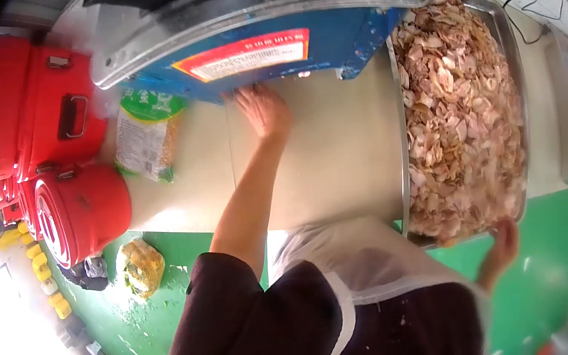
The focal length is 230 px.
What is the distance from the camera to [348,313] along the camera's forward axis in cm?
13.0

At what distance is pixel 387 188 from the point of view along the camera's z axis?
42.6cm

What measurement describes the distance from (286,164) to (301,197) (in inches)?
2.94

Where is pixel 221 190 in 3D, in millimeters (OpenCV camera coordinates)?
(-139, 27, 492)

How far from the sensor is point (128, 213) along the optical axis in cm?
52.6

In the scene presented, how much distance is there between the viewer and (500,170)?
34.5 cm

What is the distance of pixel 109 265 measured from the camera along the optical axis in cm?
175.9

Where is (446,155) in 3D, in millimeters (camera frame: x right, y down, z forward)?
(312, -46, 356)

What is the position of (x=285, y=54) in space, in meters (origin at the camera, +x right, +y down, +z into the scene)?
(-0.001, -0.123, 0.205)

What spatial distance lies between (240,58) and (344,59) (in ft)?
0.42

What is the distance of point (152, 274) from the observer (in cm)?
137.6

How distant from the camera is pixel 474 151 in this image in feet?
1.11

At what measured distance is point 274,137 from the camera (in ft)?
1.24

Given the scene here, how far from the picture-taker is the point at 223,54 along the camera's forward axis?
173mm
